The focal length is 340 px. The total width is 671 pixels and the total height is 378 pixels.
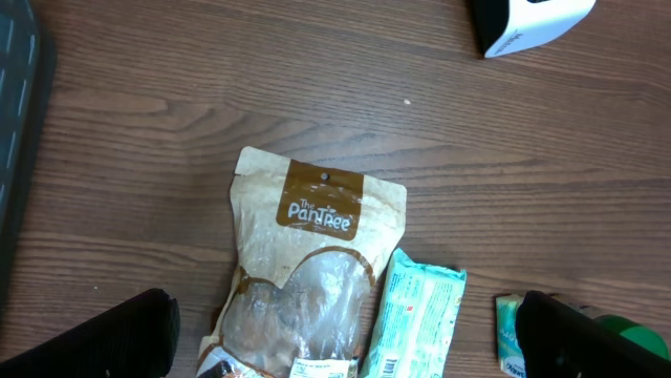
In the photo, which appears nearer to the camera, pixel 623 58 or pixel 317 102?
pixel 317 102

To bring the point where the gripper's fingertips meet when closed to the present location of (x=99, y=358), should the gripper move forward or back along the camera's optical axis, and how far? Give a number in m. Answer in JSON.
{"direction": "back", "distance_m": 0.028}

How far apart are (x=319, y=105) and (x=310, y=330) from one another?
0.20 metres

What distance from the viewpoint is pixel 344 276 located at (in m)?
0.29

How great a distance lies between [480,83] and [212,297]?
1.078ft

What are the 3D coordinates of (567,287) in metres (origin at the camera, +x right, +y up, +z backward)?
(0.247, -0.104, -0.361)

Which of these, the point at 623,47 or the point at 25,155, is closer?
the point at 25,155

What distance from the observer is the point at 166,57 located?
0.958ft

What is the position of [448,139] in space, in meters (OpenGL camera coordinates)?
(0.110, 0.050, -0.337)

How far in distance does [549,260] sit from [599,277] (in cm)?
6.6

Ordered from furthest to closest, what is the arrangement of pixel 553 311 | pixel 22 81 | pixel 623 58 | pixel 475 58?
pixel 623 58, pixel 475 58, pixel 22 81, pixel 553 311

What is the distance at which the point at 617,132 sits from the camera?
0.37 m

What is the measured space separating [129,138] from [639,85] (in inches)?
20.68

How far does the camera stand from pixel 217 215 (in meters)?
0.30

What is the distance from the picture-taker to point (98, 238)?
0.28 metres

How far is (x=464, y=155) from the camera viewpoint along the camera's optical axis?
1.115 ft

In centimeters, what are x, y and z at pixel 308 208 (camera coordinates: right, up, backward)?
(-2.4, -1.6, -28.7)

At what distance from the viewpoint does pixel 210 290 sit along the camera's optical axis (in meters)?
0.30

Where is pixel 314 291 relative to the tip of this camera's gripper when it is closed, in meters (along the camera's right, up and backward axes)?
(-0.018, -0.051, -0.188)

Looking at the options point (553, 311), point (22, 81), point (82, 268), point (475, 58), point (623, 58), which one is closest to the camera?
point (553, 311)

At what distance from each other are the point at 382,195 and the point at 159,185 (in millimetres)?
195

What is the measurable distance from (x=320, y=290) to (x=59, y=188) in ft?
0.76

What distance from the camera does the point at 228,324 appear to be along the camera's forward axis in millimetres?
276

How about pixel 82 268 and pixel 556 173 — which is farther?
pixel 556 173

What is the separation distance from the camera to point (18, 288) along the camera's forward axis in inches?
10.77

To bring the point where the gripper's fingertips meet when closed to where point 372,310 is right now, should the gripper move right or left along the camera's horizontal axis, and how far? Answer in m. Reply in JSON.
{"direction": "right", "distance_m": 0.035}

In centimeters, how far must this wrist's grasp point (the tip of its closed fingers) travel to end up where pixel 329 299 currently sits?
20.1
